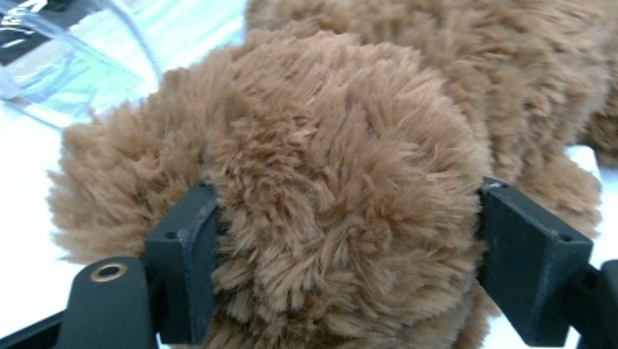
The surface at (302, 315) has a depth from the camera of 0.082 m.
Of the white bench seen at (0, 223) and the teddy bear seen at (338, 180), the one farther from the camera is the white bench.
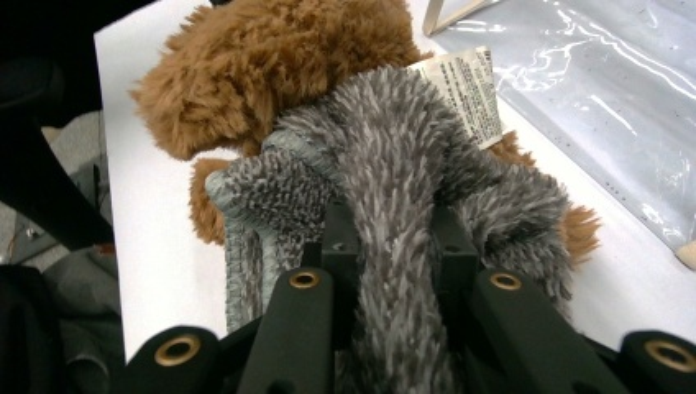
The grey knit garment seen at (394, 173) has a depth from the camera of 0.089 m.
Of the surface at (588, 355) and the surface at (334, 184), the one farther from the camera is the surface at (334, 184).
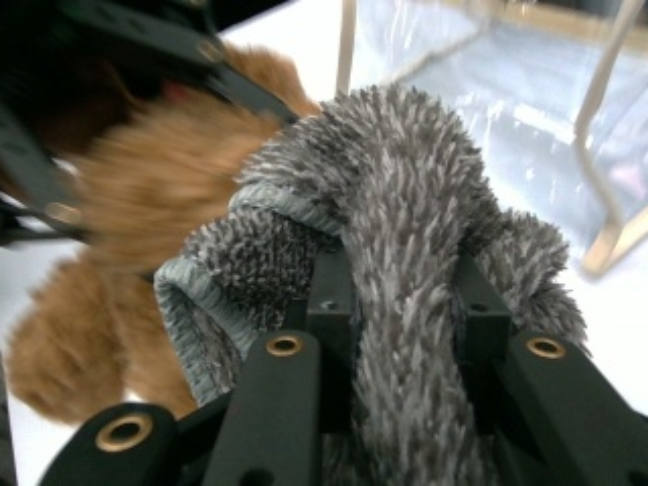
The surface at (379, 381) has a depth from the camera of 0.071 m.
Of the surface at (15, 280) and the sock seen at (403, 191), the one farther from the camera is the surface at (15, 280).
